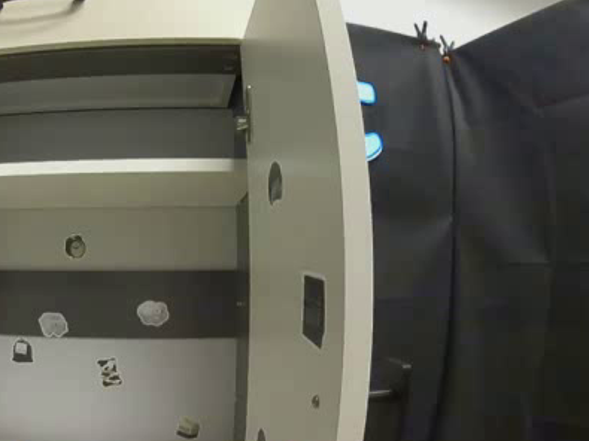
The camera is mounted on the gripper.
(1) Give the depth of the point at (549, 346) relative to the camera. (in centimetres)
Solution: Approximately 91.1 cm.
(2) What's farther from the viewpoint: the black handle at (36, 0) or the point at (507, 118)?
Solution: The point at (507, 118).
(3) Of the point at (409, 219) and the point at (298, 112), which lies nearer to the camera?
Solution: The point at (298, 112).
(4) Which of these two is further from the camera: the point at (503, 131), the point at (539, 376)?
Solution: The point at (503, 131).
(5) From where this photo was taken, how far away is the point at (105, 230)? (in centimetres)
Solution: Approximately 74.2 cm.
